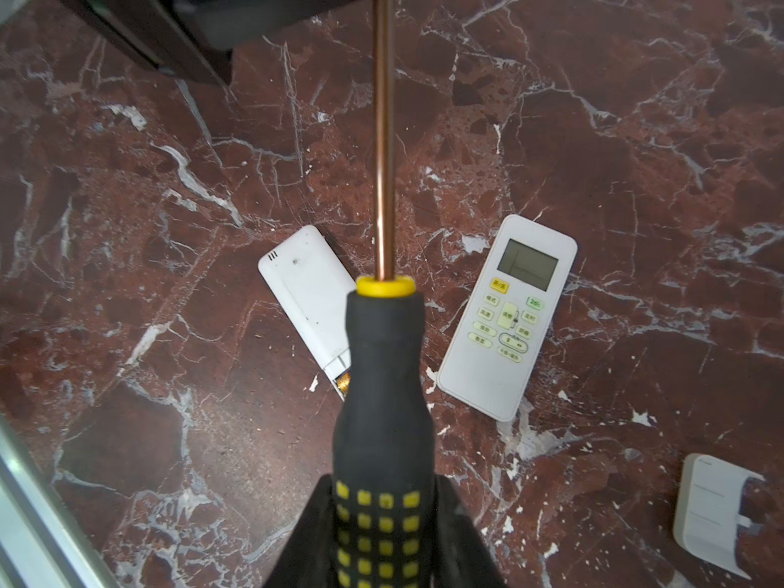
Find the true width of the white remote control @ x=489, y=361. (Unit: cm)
5.4 cm

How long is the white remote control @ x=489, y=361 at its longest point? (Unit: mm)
130 mm

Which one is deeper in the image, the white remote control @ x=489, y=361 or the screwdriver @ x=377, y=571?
The white remote control

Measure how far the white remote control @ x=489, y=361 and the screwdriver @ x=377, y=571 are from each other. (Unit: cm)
16.8 cm

